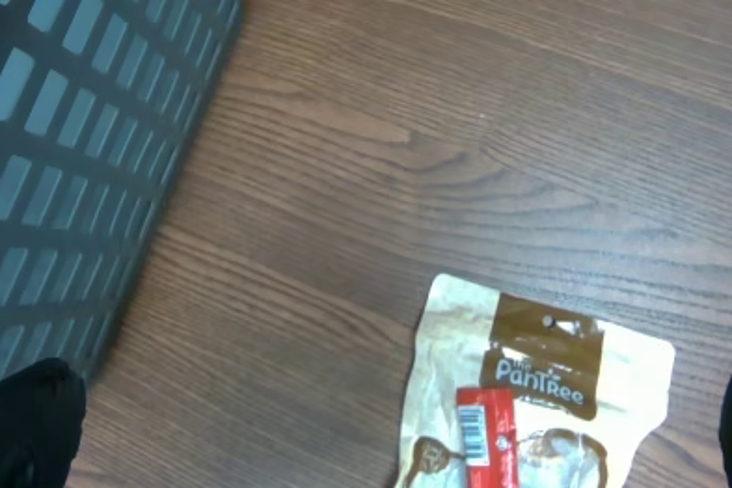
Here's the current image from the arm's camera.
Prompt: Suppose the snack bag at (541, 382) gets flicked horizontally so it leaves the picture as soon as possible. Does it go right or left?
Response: right

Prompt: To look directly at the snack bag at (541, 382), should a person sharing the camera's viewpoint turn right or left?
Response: right

